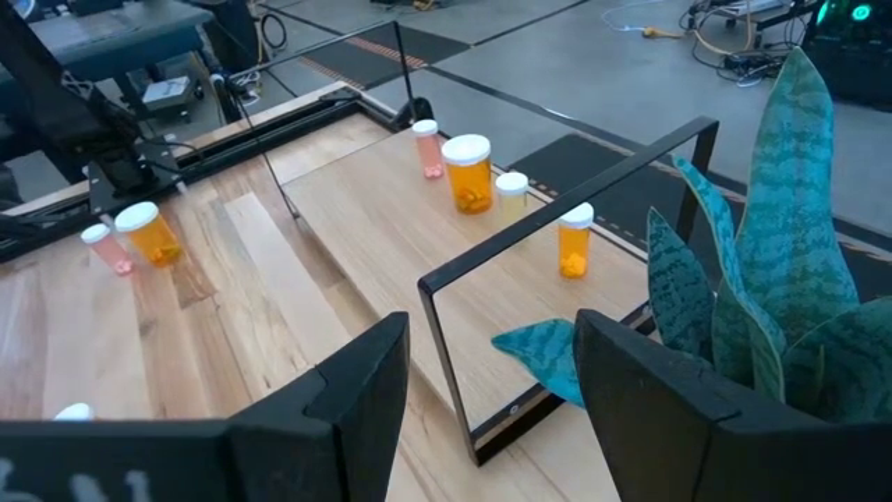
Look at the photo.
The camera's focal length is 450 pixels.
Left of the end effector or right of it, where's the small pinkish bottle near 425,130?
(A) right (B) left
Answer: (B)
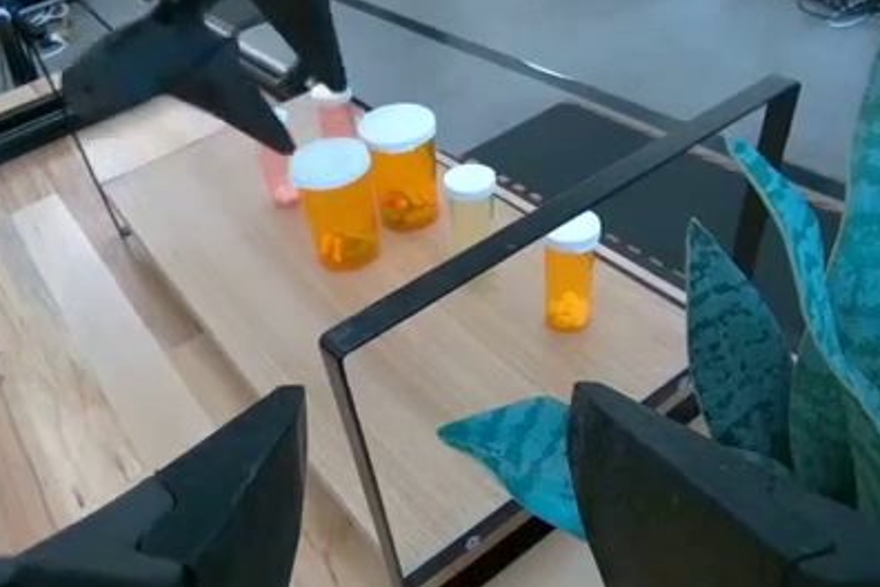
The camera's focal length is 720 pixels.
Left of the end effector or right of it, where's the orange medicine bottle near 332,158?
(A) left (B) right
Answer: (A)
